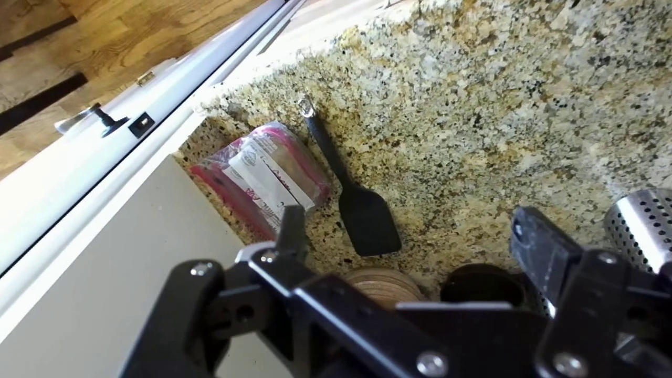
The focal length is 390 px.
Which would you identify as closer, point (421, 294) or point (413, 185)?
point (413, 185)

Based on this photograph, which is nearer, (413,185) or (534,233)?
(534,233)

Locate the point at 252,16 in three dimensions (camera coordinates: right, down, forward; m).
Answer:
(-0.263, -0.534, 1.186)

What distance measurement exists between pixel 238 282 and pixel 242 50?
0.880 m

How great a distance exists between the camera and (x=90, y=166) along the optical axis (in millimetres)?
602

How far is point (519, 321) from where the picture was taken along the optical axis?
92 millimetres

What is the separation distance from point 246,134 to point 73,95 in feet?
5.335

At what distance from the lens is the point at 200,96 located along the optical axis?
2.068 ft

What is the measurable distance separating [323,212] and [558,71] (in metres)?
0.443

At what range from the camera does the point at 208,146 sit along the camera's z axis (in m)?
0.625

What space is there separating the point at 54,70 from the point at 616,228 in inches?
83.43

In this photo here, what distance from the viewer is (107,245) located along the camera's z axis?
0.460 meters

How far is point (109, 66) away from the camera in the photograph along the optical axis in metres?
1.682

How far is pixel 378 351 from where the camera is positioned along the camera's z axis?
7.3 cm

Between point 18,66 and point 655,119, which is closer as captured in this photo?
point 655,119

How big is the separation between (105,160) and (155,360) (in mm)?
646

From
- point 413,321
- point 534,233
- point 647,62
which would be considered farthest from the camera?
point 647,62

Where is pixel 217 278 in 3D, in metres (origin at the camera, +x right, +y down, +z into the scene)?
(-0.033, 0.024, 0.106)

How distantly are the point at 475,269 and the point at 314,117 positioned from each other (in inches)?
17.15

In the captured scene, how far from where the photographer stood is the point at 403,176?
65.3 centimetres

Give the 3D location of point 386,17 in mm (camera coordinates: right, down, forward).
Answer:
(62, -225, 502)

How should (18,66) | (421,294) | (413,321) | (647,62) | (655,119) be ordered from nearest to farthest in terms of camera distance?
(413,321) < (647,62) < (655,119) < (421,294) < (18,66)

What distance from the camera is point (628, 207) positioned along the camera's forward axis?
592 mm
